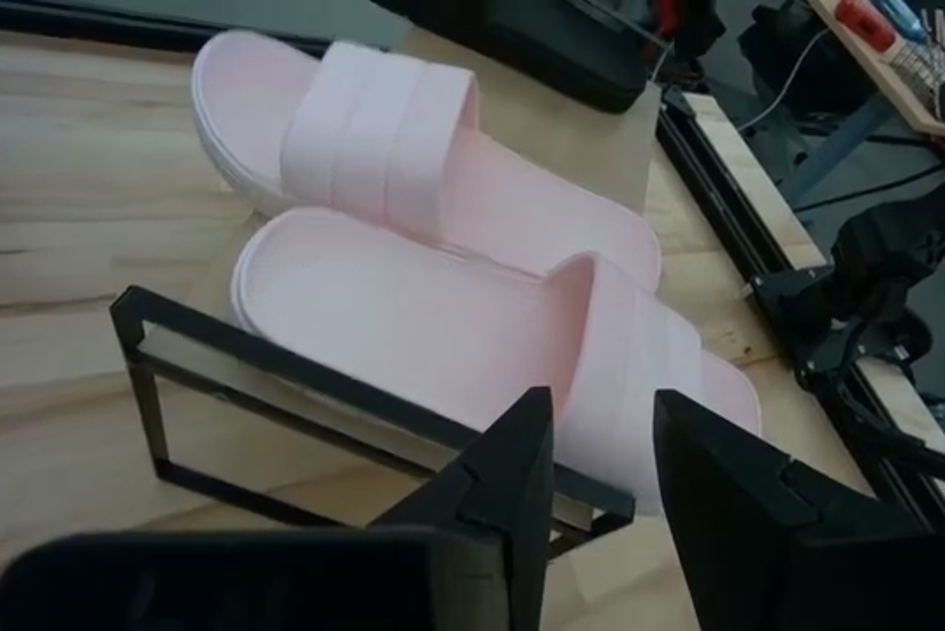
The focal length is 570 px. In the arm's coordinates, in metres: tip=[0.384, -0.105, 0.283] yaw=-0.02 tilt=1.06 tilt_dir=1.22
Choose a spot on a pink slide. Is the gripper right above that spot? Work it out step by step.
Pink slide: at (346, 134)
Spot straight below the gripper: (307, 617)
Error right in the image ≈ -0.059 m (measured parallel to the ground, though from here the point appears right of the landing spot)
Error up in the image ≈ 0.158 m
Image right, in the arm's axes = (cos(yaw), sin(yaw)) = (cos(-0.02), sin(-0.02)) = (1.000, -0.020)
Image up, in the arm's axes = (-sin(yaw), cos(yaw)) = (0.020, 1.000)
Move = error right · image right + error up · image up = -0.059 · (1.000, -0.020) + 0.158 · (0.020, 1.000) = (-0.056, 0.159) m
New position = tip + move = (0.384, -0.105) + (-0.056, 0.159) = (0.328, 0.054) m
Distance to move = √((-0.056)² + 0.159²) = 0.169 m
Lined up (within 0.02 m)? 0.169 ≥ 0.02, so no
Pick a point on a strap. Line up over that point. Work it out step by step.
Strap: at (385, 106)
Spot straight below the gripper: (307, 617)
Error right in the image ≈ -0.047 m (measured parallel to the ground, though from here the point appears right of the landing spot)
Error up in the image ≈ 0.174 m
Image right, in the arm's axes = (cos(yaw), sin(yaw)) = (cos(-0.02), sin(-0.02)) = (1.000, -0.020)
Image up, in the arm's axes = (-sin(yaw), cos(yaw)) = (0.020, 1.000)
Move = error right · image right + error up · image up = -0.047 · (1.000, -0.020) + 0.174 · (0.020, 1.000) = (-0.044, 0.175) m
New position = tip + move = (0.384, -0.105) + (-0.044, 0.175) = (0.340, 0.070) m
Distance to move = √((-0.044)² + 0.175²) = 0.180 m
Lined up before the move (within 0.02 m)? 0.180 ≥ 0.02, so no
